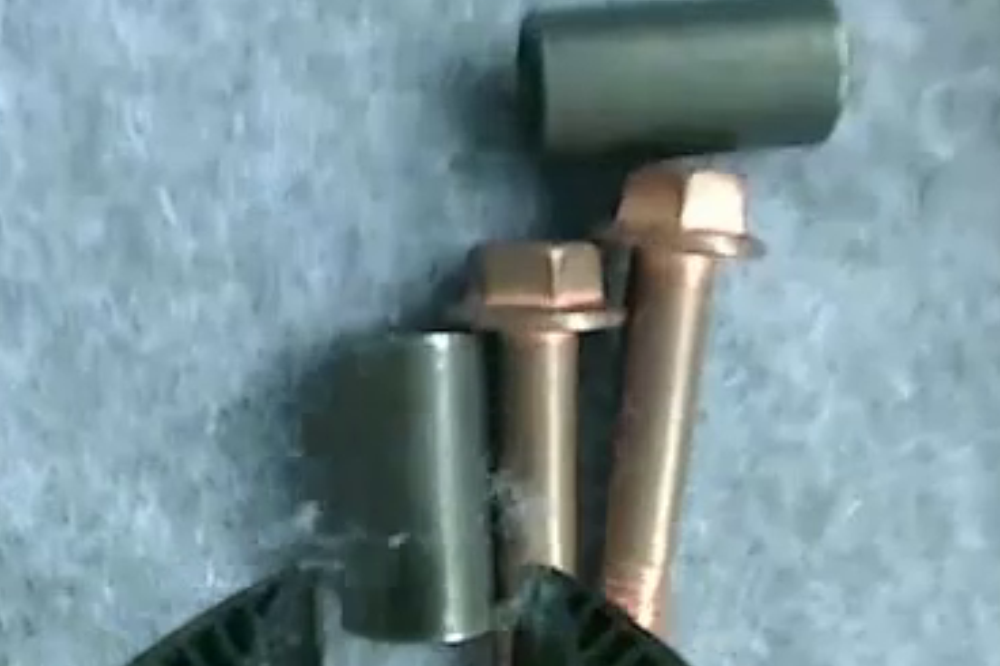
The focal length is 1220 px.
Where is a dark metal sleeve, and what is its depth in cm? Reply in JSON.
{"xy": [705, 72], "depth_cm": 13.4}
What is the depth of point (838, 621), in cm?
15.3
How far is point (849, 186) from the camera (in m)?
0.150
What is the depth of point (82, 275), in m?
0.146
